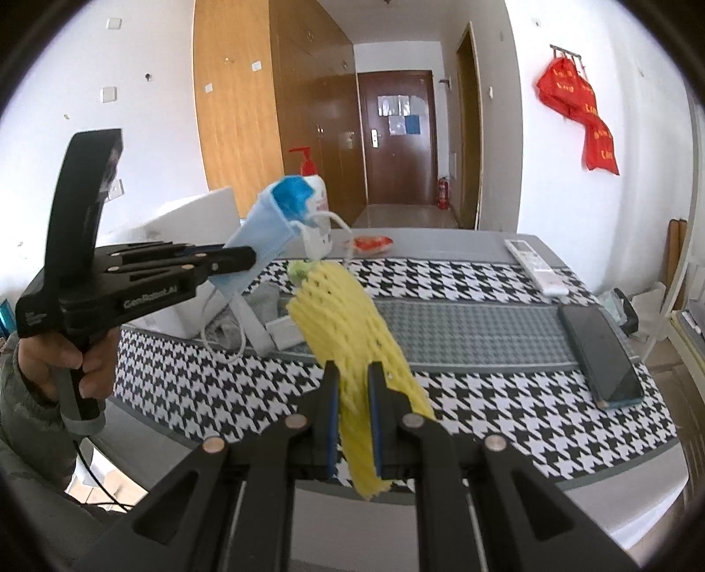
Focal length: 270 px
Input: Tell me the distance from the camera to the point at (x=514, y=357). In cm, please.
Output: It's 23.4 cm away.
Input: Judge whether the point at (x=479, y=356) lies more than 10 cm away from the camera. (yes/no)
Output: Yes.
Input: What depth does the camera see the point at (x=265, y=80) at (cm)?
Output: That's 106.6 cm.
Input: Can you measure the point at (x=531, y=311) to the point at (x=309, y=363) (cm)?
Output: My estimate is 27.7 cm.
